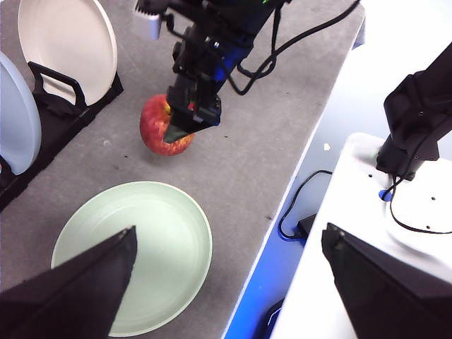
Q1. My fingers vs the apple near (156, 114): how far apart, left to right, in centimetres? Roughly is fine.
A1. left by 10

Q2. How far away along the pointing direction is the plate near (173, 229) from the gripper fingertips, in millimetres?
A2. 273

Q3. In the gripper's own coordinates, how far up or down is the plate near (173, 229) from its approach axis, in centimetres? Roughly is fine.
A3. down by 16

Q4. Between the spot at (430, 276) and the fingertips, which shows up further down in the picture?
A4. the spot at (430, 276)

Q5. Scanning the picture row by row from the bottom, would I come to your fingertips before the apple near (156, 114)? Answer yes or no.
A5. yes

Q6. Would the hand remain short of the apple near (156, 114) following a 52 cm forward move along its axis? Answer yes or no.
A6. no

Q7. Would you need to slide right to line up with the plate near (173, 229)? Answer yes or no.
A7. no

